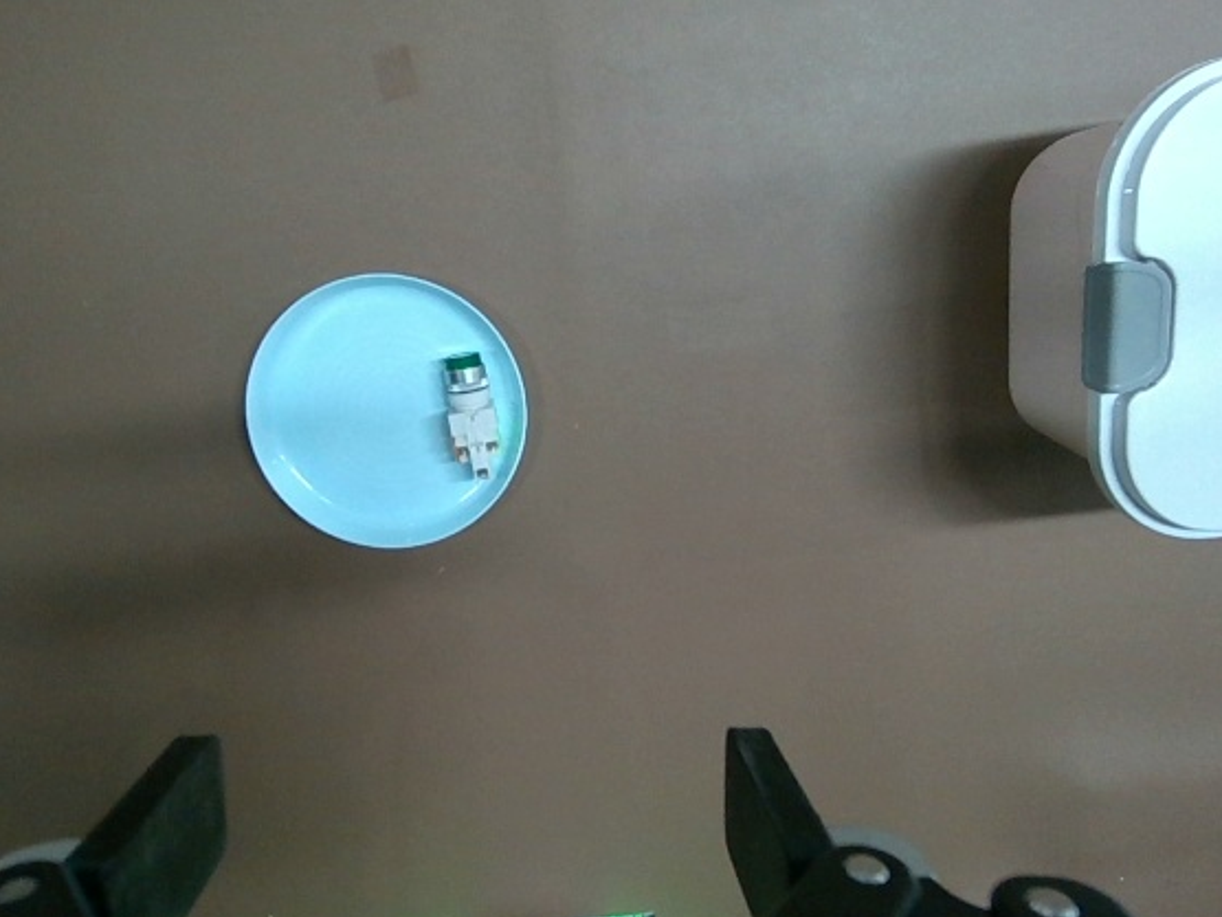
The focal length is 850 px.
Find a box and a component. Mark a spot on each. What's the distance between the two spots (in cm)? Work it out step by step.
Box: pixel (1137, 330), depth ≈ 41.1 cm
Component: pixel (464, 414), depth ≈ 54.1 cm
Gap across the image ≈ 34.0 cm
Depth gap = 54.1 - 41.1 = 13.0 cm
Straight-line distance = √(gap across the image² + depth gap²) = √(34.0² + 13.0²) = 36.4 cm
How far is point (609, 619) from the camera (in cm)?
61.2
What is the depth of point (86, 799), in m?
0.64
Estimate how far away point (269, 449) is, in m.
0.57
